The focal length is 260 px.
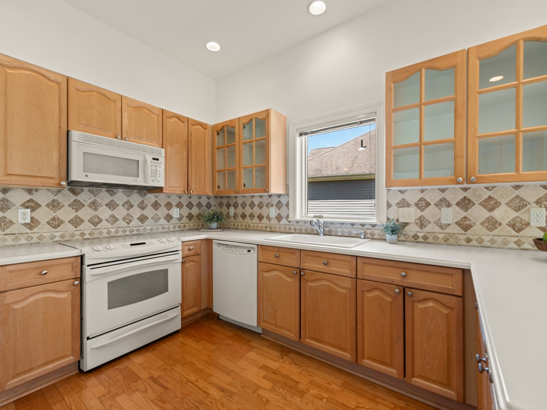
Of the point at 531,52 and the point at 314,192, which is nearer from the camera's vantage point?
the point at 531,52

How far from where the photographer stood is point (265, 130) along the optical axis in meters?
2.76

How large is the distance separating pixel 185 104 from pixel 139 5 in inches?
44.4

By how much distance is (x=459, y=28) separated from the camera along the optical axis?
193 cm

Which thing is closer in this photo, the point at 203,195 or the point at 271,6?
the point at 271,6

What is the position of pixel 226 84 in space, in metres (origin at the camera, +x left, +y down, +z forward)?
(0.65, -1.67, 3.58)

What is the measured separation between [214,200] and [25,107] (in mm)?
2145

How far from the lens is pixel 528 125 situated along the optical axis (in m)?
1.49

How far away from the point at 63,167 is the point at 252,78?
7.40 ft

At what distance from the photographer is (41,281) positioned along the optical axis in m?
1.77

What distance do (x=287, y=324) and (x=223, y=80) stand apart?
3.21m

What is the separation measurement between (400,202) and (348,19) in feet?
6.00

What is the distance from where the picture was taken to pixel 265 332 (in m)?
2.44

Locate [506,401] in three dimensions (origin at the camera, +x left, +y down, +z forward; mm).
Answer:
(-369, 311, 398)

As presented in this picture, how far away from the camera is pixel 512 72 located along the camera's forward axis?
1539 millimetres

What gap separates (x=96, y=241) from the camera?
93.1 inches

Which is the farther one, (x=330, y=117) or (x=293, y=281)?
(x=330, y=117)

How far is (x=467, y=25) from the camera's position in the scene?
1900 millimetres

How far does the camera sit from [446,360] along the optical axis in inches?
59.0

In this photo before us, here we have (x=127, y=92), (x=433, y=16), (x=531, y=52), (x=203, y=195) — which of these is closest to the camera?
(x=531, y=52)

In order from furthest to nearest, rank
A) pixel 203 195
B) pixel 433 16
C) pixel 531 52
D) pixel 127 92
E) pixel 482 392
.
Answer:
pixel 203 195, pixel 127 92, pixel 433 16, pixel 531 52, pixel 482 392

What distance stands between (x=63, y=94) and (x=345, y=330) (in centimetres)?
284

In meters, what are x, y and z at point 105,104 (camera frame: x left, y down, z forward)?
(1.49, -0.89, 2.32)
